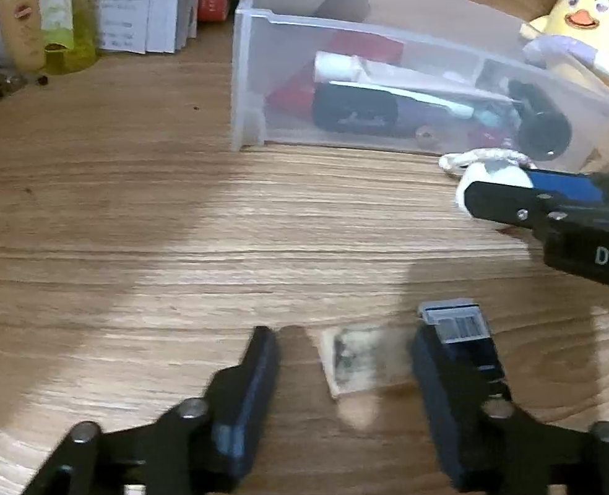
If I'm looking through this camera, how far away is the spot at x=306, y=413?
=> Roughly 11.8 cm.
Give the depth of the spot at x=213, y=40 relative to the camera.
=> Roughly 29.6 cm.
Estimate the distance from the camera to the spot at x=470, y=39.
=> Roughly 29.4 cm.
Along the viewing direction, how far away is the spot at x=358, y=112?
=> Roughly 19.2 cm.
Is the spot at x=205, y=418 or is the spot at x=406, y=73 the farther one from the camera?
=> The spot at x=406, y=73.
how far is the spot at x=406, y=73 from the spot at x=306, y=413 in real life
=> Roughly 16.0 cm.
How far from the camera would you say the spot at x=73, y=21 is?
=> Roughly 21.6 cm.
